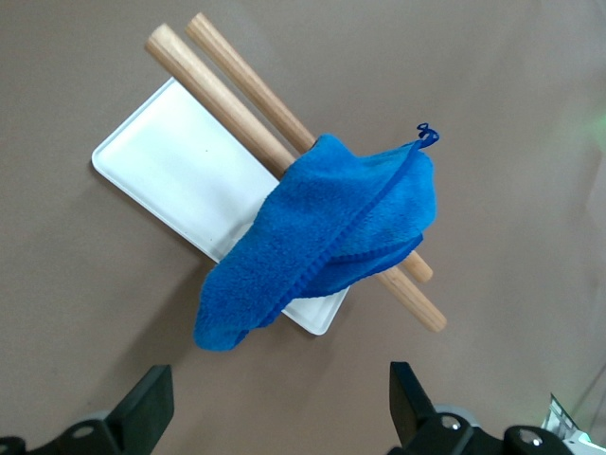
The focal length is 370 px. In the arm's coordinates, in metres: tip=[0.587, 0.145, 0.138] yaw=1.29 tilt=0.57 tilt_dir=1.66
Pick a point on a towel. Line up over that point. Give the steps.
Towel: pixel (323, 236)
Where the gripper would land: (199, 330)
Error right in the image ≈ 0.016 m
Error up in the image ≈ 0.060 m
Image right, in the arm's axes = (cos(yaw), sin(yaw)) = (cos(1.29), sin(1.29)) = (0.277, 0.961)
Image up, in the arm's axes = (-sin(yaw), cos(yaw)) = (-0.961, 0.277)
Move = error right × image right + error up × image up = 0.016 × (0.277, 0.961) + 0.060 × (-0.961, 0.277) = (-0.053, 0.032) m
Target = tip + move = (0.587, 0.145) + (-0.053, 0.032) = (0.534, 0.177) m
Distance to move = √((-0.053)² + 0.032²) = 0.062 m
Lined up before the move (within 0.02 m)? 0.062 ≥ 0.02, so no
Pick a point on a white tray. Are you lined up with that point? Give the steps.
White tray: pixel (169, 170)
Where the gripper would land: (199, 330)
Error right in the image ≈ -0.026 m
Error up in the image ≈ 0.125 m
Image right, in the arm's axes = (cos(yaw), sin(yaw)) = (cos(1.29), sin(1.29)) = (0.277, 0.961)
Image up, in the arm's axes = (-sin(yaw), cos(yaw)) = (-0.961, 0.277)
Move = error right × image right + error up × image up = -0.026 × (0.277, 0.961) + 0.125 × (-0.961, 0.277) = (-0.127, 0.010) m
Target = tip + move = (0.587, 0.145) + (-0.127, 0.010) = (0.460, 0.155) m
Distance to move = √((-0.127)² + 0.010²) = 0.127 m
Lined up (within 0.02 m)? 0.127 ≥ 0.02, so no
